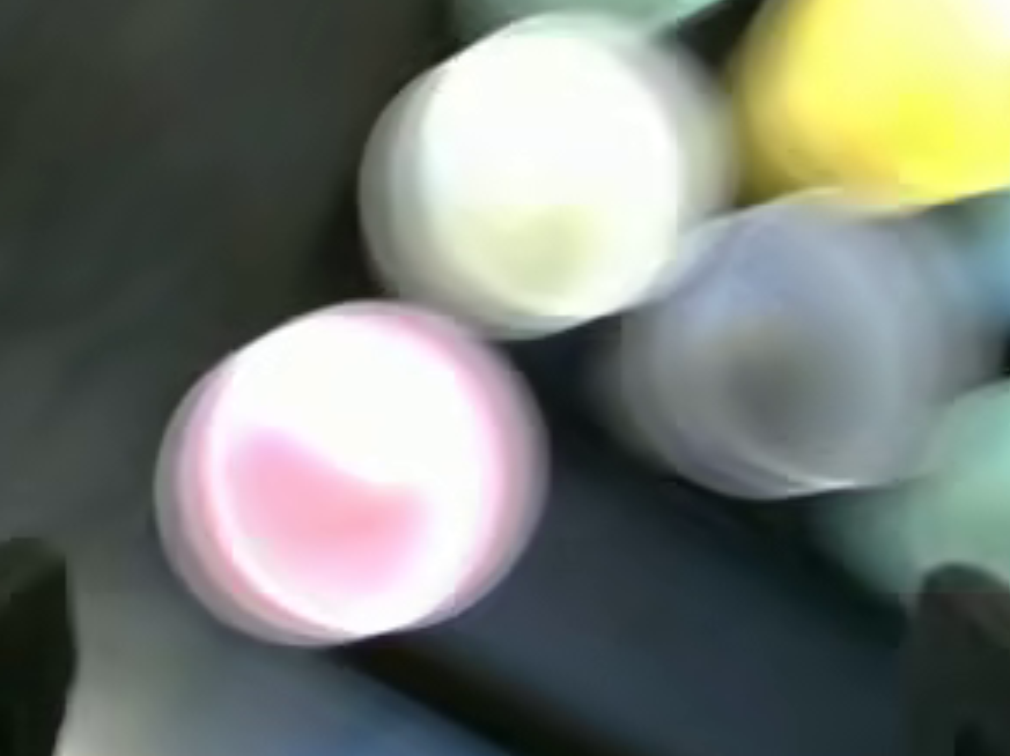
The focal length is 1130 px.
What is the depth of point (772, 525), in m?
0.35
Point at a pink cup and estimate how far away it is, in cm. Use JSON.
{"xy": [352, 449], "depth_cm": 26.1}
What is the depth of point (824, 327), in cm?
28.4
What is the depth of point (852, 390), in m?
0.28
